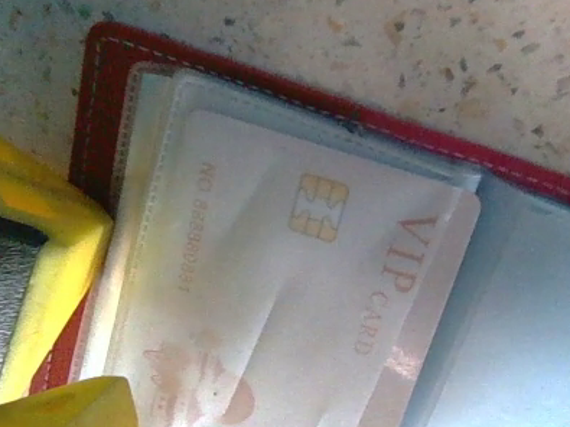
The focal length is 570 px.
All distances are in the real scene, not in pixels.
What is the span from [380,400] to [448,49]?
0.069 metres

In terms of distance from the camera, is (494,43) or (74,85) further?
(74,85)

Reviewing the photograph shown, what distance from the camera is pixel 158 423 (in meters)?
0.125

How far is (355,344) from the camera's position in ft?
0.356

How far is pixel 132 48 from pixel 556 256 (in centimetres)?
9.5

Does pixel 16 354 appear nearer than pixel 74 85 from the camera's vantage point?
Yes

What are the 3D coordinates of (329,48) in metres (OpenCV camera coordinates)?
(0.009, -0.032, 0.107)

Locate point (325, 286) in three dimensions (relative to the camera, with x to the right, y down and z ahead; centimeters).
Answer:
(0.8, 1.4, 10.6)

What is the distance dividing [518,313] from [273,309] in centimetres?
4.9

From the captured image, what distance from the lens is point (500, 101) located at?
0.102m

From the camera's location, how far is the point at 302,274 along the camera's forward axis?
0.107 meters

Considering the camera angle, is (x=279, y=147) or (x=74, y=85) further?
(x=74, y=85)

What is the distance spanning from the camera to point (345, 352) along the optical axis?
0.110 meters

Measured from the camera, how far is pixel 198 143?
10.7 centimetres

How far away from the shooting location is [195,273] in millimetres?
113

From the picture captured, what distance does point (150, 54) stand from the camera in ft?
0.384

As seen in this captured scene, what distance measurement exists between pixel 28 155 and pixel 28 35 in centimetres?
2.5

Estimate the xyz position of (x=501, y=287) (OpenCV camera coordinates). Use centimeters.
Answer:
(4.4, 1.5, 11.0)

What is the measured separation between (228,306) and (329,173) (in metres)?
0.034

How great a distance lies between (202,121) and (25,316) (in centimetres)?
4.4

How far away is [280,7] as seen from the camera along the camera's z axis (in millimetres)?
107
